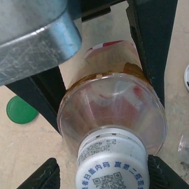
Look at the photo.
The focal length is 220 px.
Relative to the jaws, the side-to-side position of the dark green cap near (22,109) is 10.9 centimetres to the left.
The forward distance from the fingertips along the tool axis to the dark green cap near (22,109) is 18.0 centimetres.
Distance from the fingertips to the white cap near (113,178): 1.2 centimetres.
